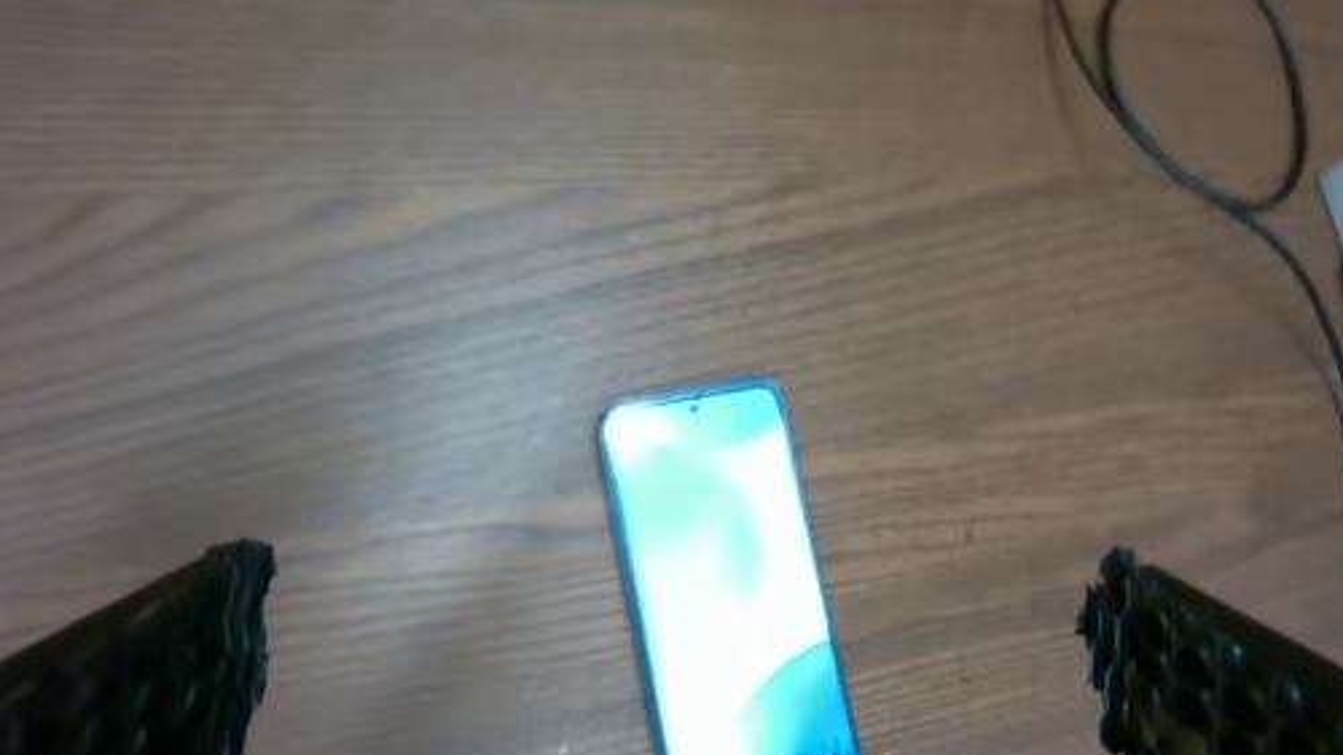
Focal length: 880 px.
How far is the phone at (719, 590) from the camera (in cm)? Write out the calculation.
Actual size ≈ 7.3 cm
Edges: (633, 608), (817, 571)
Apparent size = sqrt((817 - 633)^2 + (608 - 571)^2) = 188 px
Depth = focal length * actual size / apparent size = 880 * 7.3 / 188 = 34.2 cm
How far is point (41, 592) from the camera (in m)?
0.26
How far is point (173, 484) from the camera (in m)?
0.28
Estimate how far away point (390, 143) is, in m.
0.33
